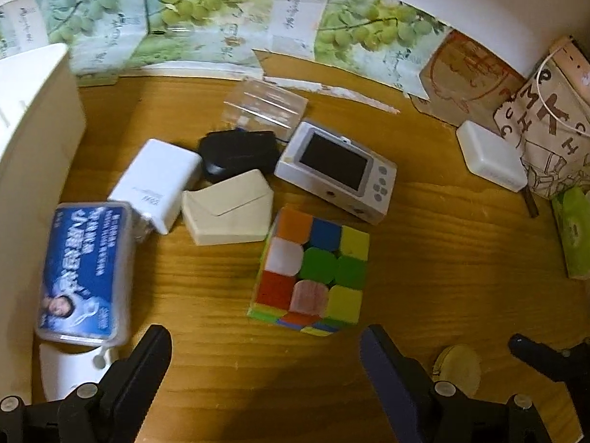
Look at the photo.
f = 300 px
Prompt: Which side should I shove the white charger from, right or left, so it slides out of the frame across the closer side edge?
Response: Right

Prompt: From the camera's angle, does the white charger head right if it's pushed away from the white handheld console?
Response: No

